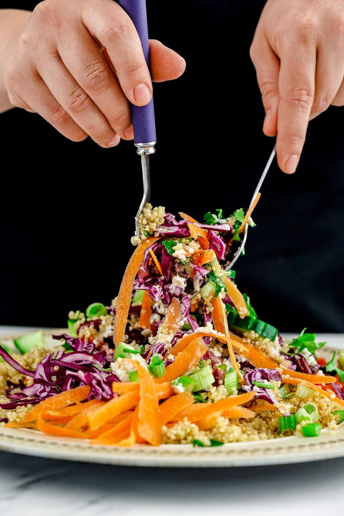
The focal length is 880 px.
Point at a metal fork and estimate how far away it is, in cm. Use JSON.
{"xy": [250, 204], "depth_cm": 58.9}
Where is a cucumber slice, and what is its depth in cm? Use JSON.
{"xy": [251, 325], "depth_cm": 56.7}
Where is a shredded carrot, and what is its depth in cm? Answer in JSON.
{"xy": [129, 289], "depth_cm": 55.5}
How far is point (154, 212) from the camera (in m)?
0.556
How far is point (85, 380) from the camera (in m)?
0.500
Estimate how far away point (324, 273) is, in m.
0.772
